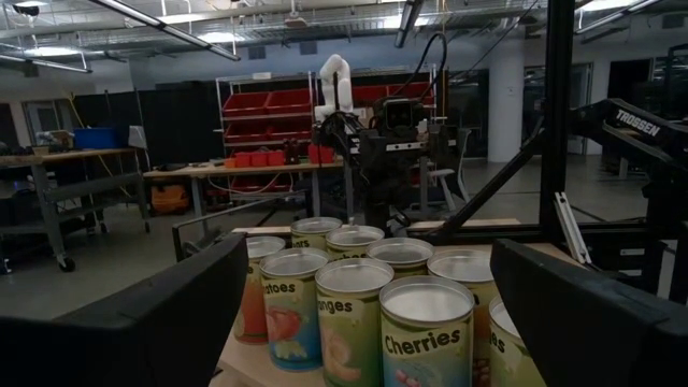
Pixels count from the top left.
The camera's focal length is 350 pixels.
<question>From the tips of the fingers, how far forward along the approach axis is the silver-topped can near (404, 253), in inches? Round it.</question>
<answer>8 in</answer>
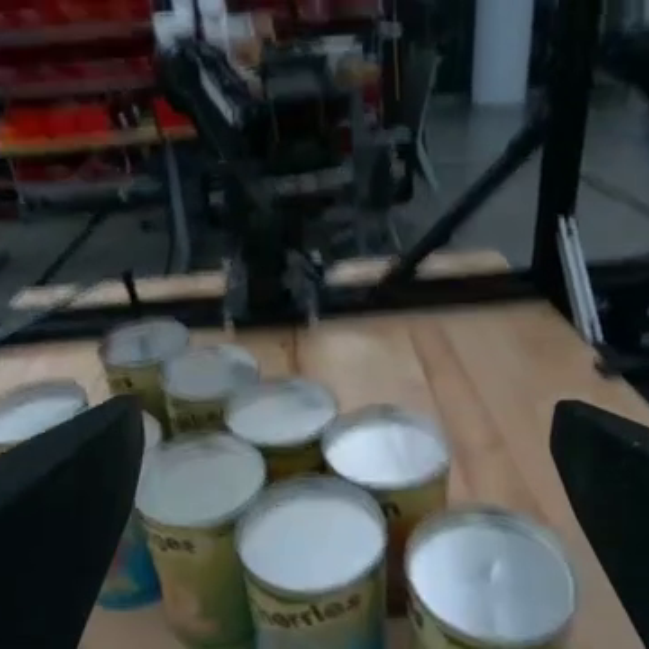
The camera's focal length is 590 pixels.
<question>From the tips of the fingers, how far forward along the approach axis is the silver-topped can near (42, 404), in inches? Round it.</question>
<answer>9 in</answer>
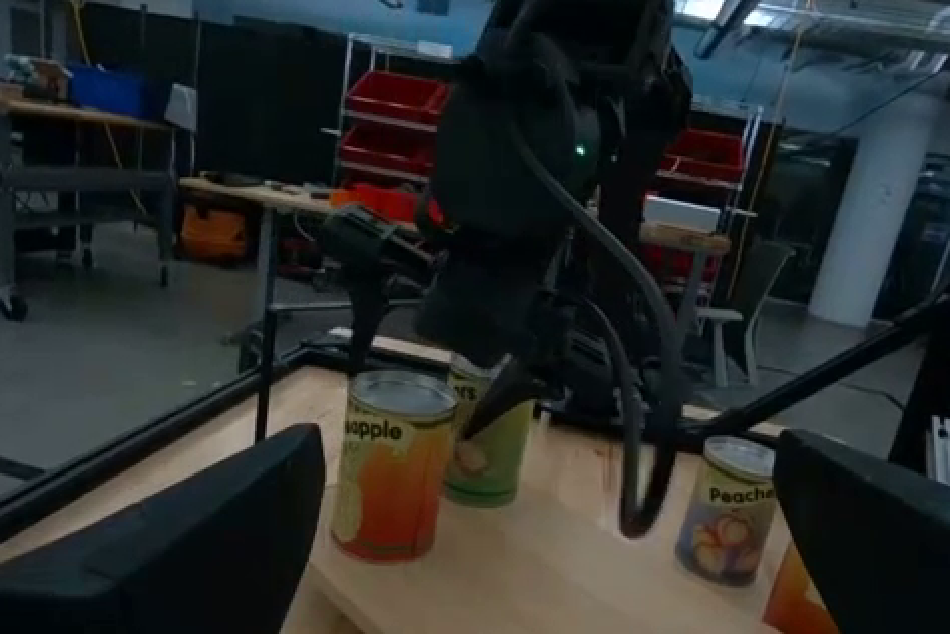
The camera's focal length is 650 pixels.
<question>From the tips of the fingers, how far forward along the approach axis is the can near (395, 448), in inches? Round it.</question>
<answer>10 in</answer>
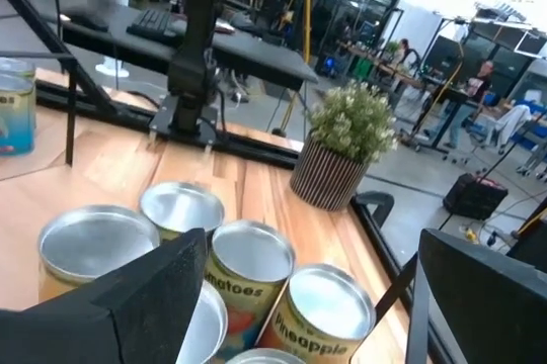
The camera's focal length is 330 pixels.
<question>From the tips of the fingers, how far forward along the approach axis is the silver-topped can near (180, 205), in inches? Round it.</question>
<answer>6 in</answer>
